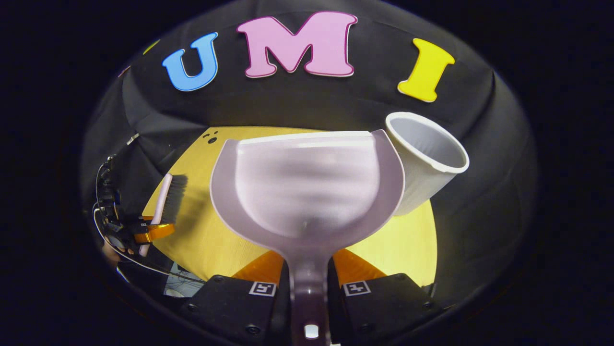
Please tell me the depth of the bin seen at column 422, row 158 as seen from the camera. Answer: about 20 cm
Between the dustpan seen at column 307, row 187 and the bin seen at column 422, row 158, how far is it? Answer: about 20 cm
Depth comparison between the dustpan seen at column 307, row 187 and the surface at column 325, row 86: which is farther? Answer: the surface at column 325, row 86
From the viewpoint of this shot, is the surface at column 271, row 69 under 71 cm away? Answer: yes
